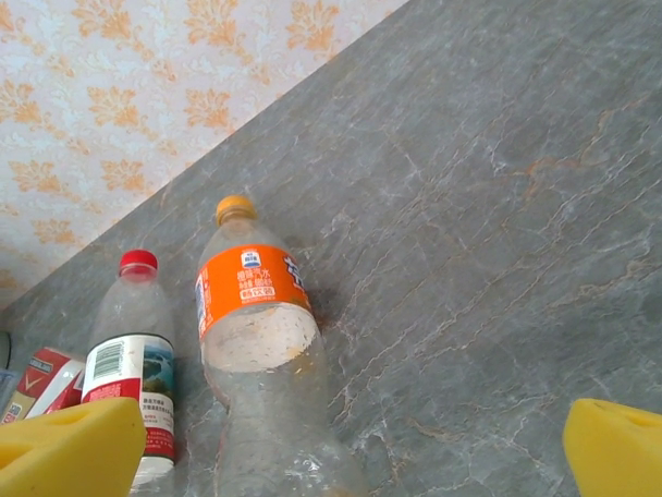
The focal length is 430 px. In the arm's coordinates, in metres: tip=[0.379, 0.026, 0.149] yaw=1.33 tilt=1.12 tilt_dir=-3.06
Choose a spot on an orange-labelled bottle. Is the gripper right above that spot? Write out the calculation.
Orange-labelled bottle: pixel (256, 316)
Going straight down, the gripper lands at: (520, 473)
Error right in the image ≈ -0.107 m
Error up in the image ≈ 0.078 m
Image right, in the arm's axes = (cos(yaw), sin(yaw)) = (cos(1.33), sin(1.33)) = (0.238, 0.971)
Image up, in the arm's axes = (-sin(yaw), cos(yaw)) = (-0.971, 0.238)
Move = error right * image right + error up * image up = -0.107 * (0.238, 0.971) + 0.078 * (-0.971, 0.238) = (-0.101, -0.085) m
Target = tip + move = (0.379, 0.026) + (-0.101, -0.085) = (0.278, -0.059) m
Length of the move = sqrt((-0.101)^2 + (-0.085)^2) = 0.132 m
Lined up (within 0.02 m)? 0.132 >= 0.02, so no
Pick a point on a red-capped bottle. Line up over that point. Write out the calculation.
Red-capped bottle: pixel (136, 361)
Going straight down, the gripper lands at: (520, 473)
Error right in the image ≈ -0.240 m
Error up in the image ≈ 0.082 m
Image right, in the arm's axes = (cos(yaw), sin(yaw)) = (cos(1.33), sin(1.33)) = (0.238, 0.971)
Image up, in the arm's axes = (-sin(yaw), cos(yaw)) = (-0.971, 0.238)
Move = error right * image right + error up * image up = -0.240 * (0.238, 0.971) + 0.082 * (-0.971, 0.238) = (-0.137, -0.214) m
Target = tip + move = (0.379, 0.026) + (-0.137, -0.214) = (0.242, -0.188) m
Length of the move = sqrt((-0.137)^2 + (-0.214)^2) = 0.254 m
Lined up to begin with (within 0.02 m)? 0.254 >= 0.02, so no
